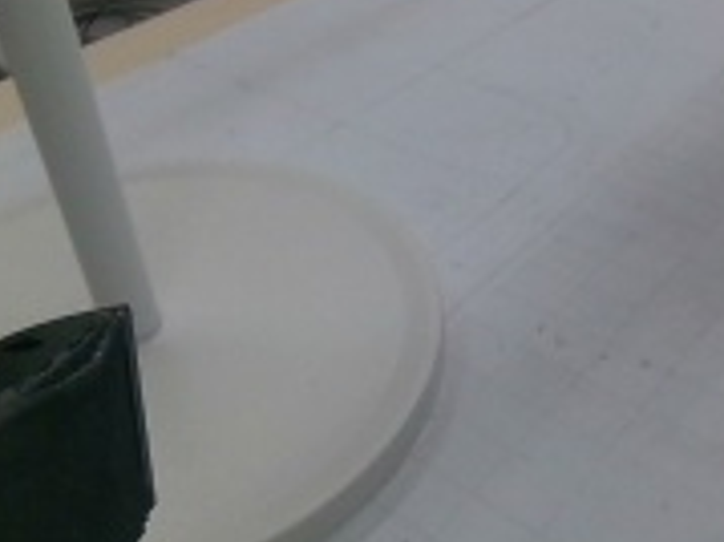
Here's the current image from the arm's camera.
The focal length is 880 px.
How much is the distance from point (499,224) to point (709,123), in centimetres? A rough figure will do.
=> approx 13 centimetres
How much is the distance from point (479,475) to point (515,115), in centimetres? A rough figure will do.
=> approx 22 centimetres
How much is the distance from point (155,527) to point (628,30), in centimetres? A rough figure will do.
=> approx 38 centimetres
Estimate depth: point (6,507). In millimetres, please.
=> Point (6,507) sits about 70 millimetres away.
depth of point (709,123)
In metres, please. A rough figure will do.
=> The depth is 0.40 metres.
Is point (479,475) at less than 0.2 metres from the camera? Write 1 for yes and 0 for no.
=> 0
